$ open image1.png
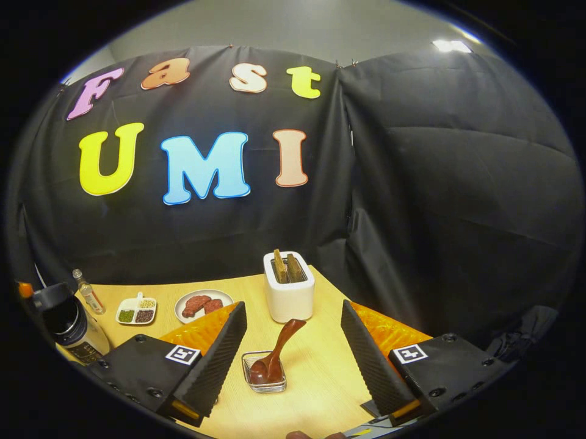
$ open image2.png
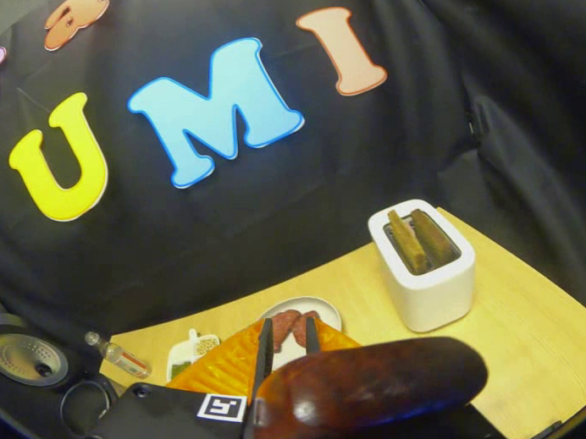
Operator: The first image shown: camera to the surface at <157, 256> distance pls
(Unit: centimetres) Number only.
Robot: 68.9
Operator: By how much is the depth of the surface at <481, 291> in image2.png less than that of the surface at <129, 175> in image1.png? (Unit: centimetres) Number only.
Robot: 15.6
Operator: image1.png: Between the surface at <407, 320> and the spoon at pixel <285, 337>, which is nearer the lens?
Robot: spoon at pixel <285, 337>
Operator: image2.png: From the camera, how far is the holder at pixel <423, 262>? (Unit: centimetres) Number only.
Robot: 34.0
